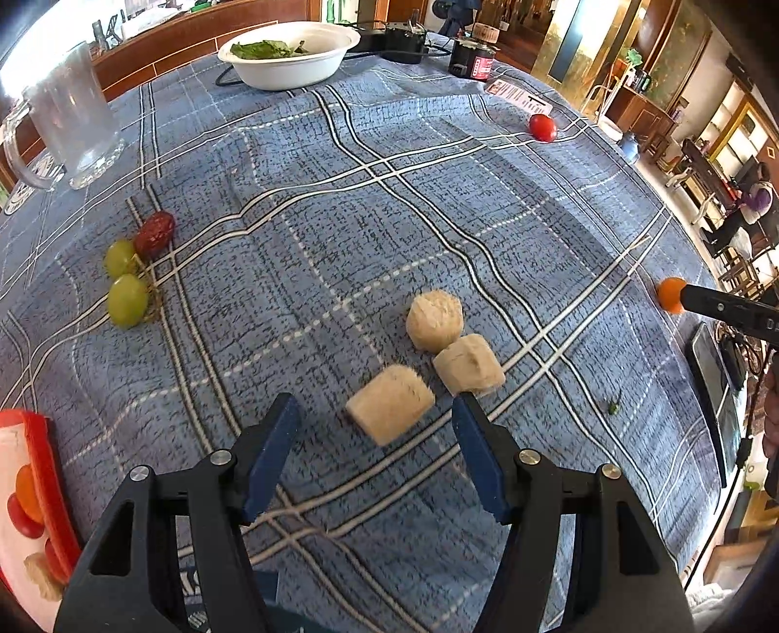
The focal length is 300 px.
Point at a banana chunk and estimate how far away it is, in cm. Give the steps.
Pixel: (396, 399)
Edge pixels: (362, 428), (420, 378)
Size in pixels = √((420 − 362)² + (428 − 378)²) = 77 px
Actual size ≈ 2.8 cm
Depth = focal length × actual size / size in pixels = 300 × 2.8 / 77 = 10.9 cm
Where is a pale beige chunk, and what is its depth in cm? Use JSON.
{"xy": [434, 322], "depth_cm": 12.5}
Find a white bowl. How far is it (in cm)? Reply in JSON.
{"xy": [266, 75], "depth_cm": 20.4}
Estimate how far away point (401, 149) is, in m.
0.20
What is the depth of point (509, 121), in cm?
24.7
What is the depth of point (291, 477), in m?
0.11
